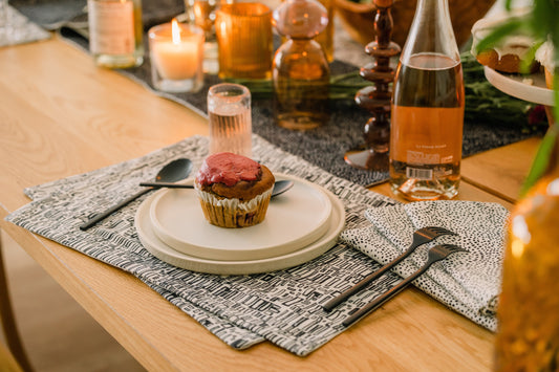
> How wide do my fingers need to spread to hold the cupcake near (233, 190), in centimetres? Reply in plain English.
A gripper closing on the cupcake near (233, 190) needs an opening of about 7.9 centimeters.
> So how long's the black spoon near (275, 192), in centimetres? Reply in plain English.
The true length of the black spoon near (275, 192), not its pixel size, is 17.4 centimeters.
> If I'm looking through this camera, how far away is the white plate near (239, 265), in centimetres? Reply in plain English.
In camera coordinates, the white plate near (239, 265) has a depth of 103.5 centimeters.
